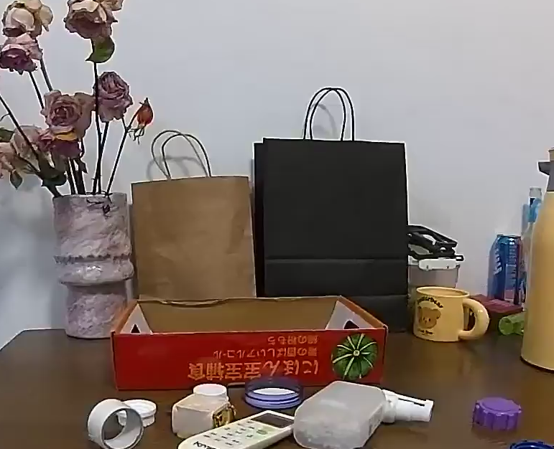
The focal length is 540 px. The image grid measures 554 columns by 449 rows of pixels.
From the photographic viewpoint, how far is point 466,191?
1.059m

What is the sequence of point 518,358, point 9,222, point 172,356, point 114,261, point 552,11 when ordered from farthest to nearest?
point 552,11, point 9,222, point 114,261, point 518,358, point 172,356

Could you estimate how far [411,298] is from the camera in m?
0.926

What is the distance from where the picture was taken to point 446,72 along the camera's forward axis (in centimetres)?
104.2

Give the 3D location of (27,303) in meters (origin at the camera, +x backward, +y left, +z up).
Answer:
(-0.917, 0.464, -0.139)

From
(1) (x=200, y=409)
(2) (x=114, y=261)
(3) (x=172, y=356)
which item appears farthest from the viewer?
(2) (x=114, y=261)

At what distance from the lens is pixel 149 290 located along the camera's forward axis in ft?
2.976

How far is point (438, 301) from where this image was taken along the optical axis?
84.3cm

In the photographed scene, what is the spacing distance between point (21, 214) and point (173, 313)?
14.26 inches

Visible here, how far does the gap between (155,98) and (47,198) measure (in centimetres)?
27.1

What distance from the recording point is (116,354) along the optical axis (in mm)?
584

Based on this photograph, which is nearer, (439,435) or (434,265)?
(439,435)

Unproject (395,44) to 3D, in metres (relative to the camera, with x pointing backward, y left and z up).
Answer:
(-1.021, -0.246, 0.365)

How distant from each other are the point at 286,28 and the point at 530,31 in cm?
57.7

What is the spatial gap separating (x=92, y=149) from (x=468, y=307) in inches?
27.66

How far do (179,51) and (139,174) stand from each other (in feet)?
0.803

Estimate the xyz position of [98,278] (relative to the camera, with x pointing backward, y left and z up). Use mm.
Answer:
(-817, 282, -83)

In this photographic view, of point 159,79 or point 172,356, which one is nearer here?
point 172,356

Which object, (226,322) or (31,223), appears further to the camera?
(31,223)

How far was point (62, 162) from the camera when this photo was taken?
806 mm

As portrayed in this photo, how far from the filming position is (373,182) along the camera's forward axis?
90.5 cm

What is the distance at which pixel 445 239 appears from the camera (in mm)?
989

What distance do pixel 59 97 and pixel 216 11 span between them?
0.386m
